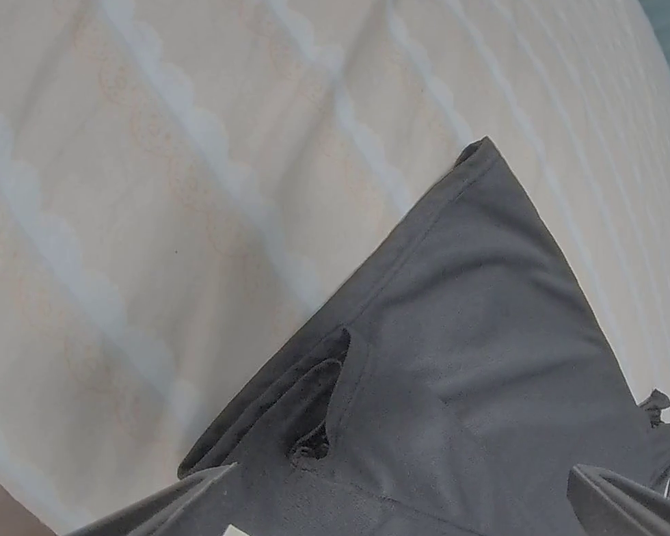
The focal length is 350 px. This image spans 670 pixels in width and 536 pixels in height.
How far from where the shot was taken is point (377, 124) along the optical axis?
7.72 inches

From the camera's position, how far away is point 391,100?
20.2 centimetres

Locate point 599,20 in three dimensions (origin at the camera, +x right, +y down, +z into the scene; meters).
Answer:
(0.404, -0.422, 0.415)

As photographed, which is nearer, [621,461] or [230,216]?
[230,216]

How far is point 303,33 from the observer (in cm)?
18.0

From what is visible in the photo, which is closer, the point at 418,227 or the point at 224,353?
the point at 224,353

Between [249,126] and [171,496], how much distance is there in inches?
5.87

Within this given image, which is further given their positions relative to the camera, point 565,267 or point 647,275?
point 647,275

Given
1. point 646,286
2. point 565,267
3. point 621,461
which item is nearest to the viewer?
point 565,267

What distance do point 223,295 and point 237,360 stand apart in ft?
0.094

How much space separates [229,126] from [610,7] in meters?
0.782

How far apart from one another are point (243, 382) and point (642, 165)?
1.970ft

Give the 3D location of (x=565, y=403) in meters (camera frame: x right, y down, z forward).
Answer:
(0.189, 0.111, 0.240)

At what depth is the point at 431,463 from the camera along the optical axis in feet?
0.594

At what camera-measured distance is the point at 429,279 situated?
0.194m

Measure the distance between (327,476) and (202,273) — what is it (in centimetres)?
11.1

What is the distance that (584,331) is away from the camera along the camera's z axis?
0.258 m

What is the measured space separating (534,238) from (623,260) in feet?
0.680

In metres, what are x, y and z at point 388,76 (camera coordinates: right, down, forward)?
(0.029, -0.117, 0.203)

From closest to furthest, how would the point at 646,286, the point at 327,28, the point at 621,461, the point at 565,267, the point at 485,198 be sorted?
the point at 327,28, the point at 485,198, the point at 565,267, the point at 621,461, the point at 646,286

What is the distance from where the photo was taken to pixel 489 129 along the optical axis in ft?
0.787

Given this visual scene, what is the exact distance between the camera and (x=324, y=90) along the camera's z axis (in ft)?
0.594

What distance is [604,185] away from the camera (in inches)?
12.75
